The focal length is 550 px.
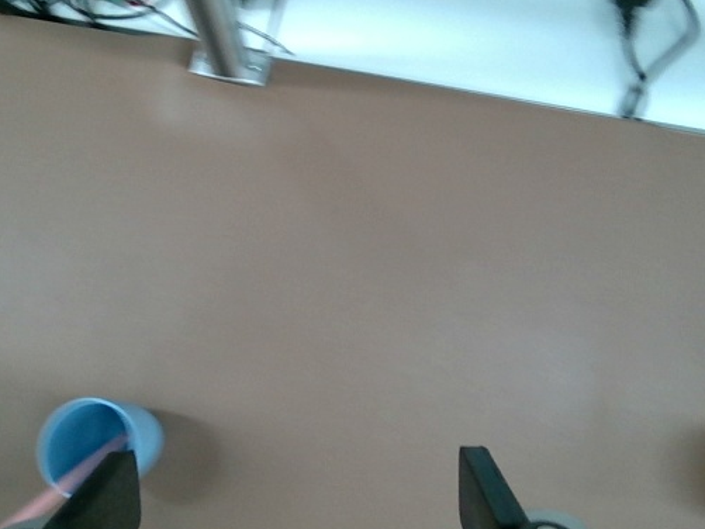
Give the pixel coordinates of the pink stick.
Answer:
(62, 486)

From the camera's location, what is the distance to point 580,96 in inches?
24.43

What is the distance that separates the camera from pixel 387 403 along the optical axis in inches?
21.34

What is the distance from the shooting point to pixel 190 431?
528mm

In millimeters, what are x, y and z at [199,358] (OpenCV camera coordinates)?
(-154, 94, 543)

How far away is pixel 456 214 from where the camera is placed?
0.585m

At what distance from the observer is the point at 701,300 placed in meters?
0.574

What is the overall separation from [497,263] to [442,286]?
0.064m

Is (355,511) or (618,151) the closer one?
(355,511)

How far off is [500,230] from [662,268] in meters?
0.174

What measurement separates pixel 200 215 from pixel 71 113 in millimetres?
195

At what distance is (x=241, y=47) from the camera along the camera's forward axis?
0.564 meters

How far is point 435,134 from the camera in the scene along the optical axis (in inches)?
23.75

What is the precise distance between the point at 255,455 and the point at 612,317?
1.273 feet

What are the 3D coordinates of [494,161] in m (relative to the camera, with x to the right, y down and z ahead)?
(0.155, -0.113, 0.600)

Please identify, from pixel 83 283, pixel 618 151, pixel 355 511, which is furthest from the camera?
pixel 618 151

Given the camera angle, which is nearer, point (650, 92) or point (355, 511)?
point (355, 511)

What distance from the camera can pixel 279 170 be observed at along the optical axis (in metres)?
0.589
